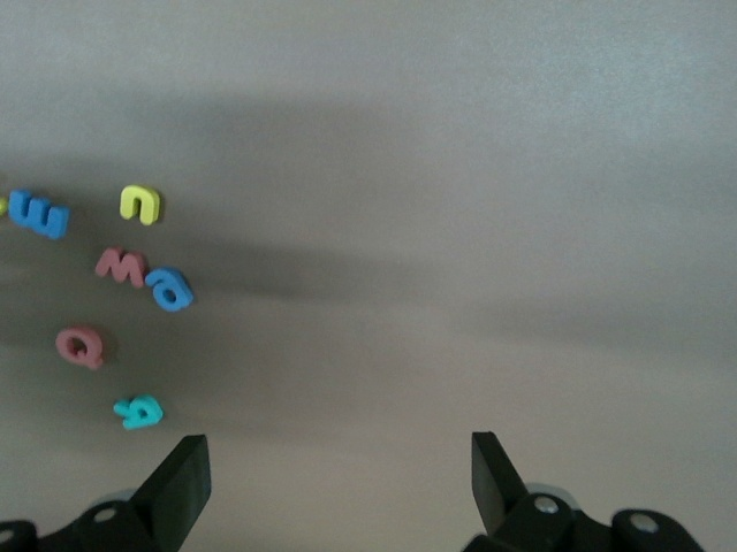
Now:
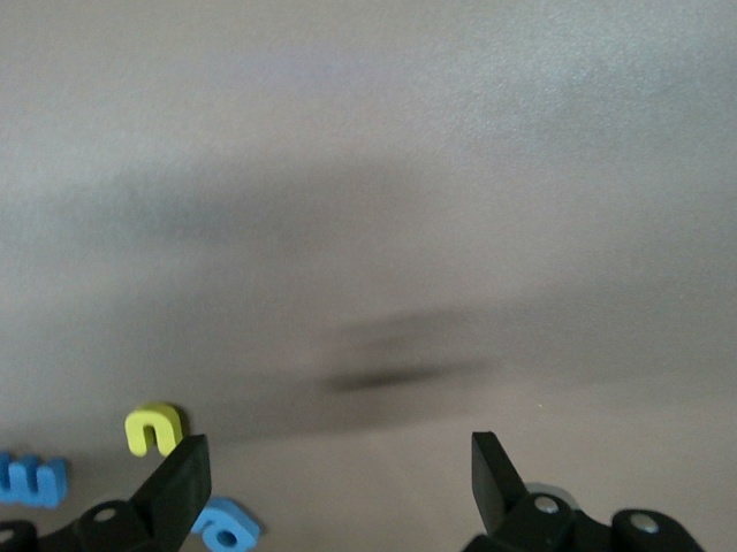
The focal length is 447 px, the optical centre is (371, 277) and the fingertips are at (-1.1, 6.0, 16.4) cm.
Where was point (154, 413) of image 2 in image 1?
[144, 190]
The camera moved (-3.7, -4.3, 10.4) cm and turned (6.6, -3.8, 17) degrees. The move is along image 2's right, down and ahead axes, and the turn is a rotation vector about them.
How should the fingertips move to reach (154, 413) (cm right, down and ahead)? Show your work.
In image 1: (144, 190)
Lens distortion: small
Without the rotation = (144, 190) rotated by (-6.6, 3.8, -17) degrees = (174, 306)
Shift in y = 306 - 413 = -107 px
Pixels from centre = 306 - 277 = 29 px
Depth = (focal length * move down - pixels from centre * move ahead) / shift = (447 * (-4.3) - 29 * 10.4) / (-107) = (-1922.1 - 301.6) / (-107) = -2223.7 / (-107) = 20.8 cm
Right of the camera = (x - centre x) * depth / focal length = (154 - 371) * 20.8 / 447 = -10.1 cm
Down from the camera = (y - centre y) * depth / focal length = (413 - 277) * 20.8 / 447 = 6.3 cm
From the fingertips = (right, down, depth) - fingertips = (-10.1, 6.3, 20.8) - (-1.1, 6.0, 16.4) = (-9.0, 0.3, 4.4) cm
Between the fingers? no
